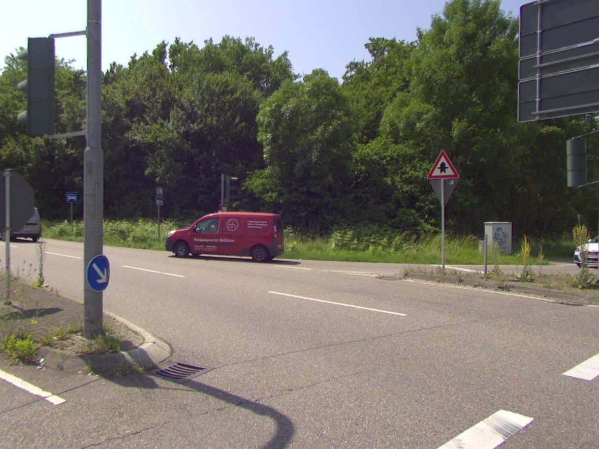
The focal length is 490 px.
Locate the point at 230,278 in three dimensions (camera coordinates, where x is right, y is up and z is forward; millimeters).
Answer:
(-1690, -1265, 11864)

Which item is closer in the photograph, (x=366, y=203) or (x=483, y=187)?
(x=366, y=203)

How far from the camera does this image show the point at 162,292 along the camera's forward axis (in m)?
9.16

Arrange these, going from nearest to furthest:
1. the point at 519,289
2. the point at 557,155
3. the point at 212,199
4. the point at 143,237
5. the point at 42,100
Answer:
1. the point at 42,100
2. the point at 519,289
3. the point at 143,237
4. the point at 212,199
5. the point at 557,155

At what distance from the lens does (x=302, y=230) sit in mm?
26041

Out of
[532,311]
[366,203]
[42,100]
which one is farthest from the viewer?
[366,203]

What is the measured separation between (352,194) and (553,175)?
15682mm

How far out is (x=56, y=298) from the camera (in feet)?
24.3

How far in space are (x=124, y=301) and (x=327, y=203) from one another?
1897cm

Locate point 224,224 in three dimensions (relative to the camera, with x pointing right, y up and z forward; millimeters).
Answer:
(-2788, 9, 17980)

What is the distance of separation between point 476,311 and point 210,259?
34.0 ft

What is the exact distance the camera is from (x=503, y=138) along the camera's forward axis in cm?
2736

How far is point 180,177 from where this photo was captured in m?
29.1

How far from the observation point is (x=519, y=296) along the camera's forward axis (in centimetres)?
1071

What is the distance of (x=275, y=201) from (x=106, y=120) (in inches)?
515

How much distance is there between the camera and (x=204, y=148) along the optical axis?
119 ft

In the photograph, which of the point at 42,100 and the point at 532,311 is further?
the point at 532,311

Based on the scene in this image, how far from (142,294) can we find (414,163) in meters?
21.9

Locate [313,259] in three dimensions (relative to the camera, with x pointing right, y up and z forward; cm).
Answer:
(52, -132, 1955)

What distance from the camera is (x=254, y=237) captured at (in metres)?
17.8

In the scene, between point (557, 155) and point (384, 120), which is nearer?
point (384, 120)

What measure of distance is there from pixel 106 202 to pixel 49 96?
99.9ft

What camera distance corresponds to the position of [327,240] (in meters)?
25.0
